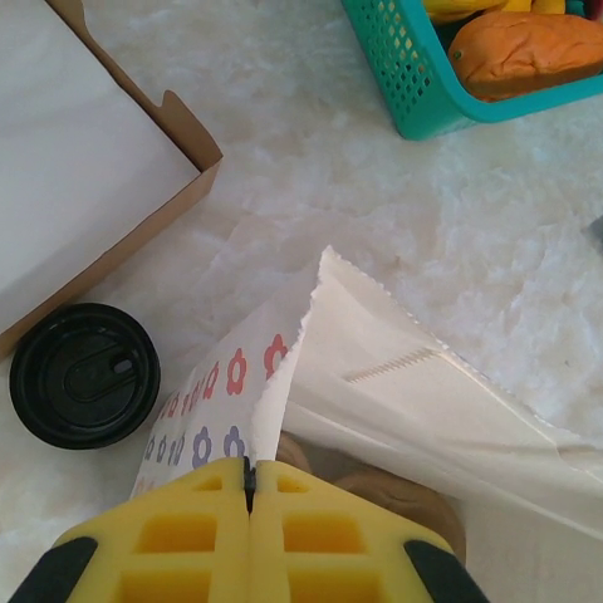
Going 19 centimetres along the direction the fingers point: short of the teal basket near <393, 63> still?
Yes

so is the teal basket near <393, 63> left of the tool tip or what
No

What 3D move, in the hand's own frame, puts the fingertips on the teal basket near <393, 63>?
Right 11.3 centimetres, up 7.4 centimetres, forward 36.6 centimetres

